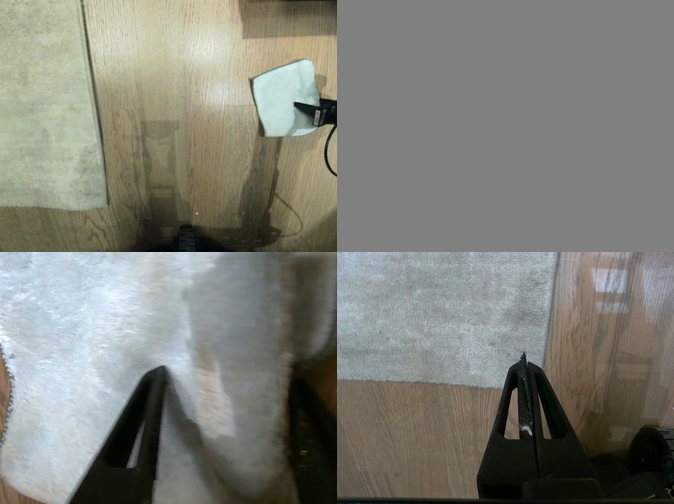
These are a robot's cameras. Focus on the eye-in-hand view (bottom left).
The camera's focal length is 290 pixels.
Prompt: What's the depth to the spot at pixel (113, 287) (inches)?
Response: around 5.0 inches

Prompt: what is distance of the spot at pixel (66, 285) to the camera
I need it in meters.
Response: around 0.134 meters

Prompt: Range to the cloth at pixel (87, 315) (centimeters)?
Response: around 13.6 centimeters

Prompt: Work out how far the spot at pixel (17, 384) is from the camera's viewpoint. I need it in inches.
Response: around 6.2 inches

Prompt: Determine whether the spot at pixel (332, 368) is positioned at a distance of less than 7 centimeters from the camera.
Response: no

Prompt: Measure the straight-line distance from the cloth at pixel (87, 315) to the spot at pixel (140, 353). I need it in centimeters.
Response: around 3.0 centimeters

